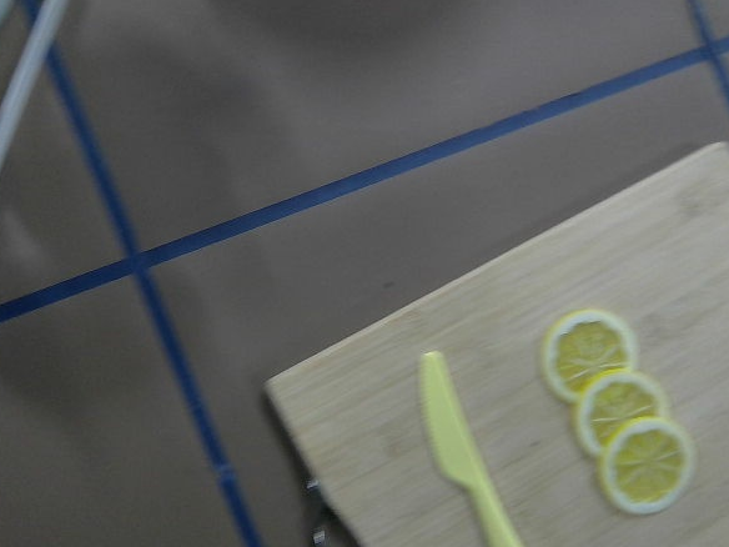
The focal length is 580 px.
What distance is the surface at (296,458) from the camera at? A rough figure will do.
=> roughly 35 centimeters
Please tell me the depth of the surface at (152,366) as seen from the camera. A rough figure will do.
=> roughly 35 centimeters
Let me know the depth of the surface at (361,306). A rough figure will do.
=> roughly 36 centimeters
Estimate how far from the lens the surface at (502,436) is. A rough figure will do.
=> roughly 35 centimeters
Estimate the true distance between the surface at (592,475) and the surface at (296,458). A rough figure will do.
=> roughly 18 centimeters
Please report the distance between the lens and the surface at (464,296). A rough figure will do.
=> roughly 36 centimeters
